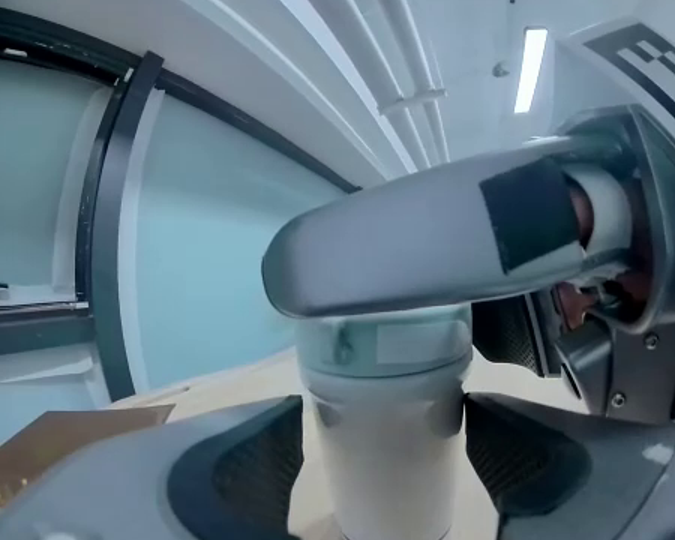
point <564, 302> depth - 78 mm
deeper object, point <341, 134> vs point <201, 225> - Point <341, 134>
the white cylindrical travel cup near <381, 480> z distance from camera - 63 mm
estimated depth of point <333, 182> - 1807 mm
the white cylindrical travel cup near <381, 480> → point <308, 374> length - 50 mm
true distance point <387, 347> to point <333, 182> - 1895 mm
closer to camera (point <387, 347> vs point <317, 99>) - Point <387, 347>
estimated depth of point <308, 374> - 73 mm
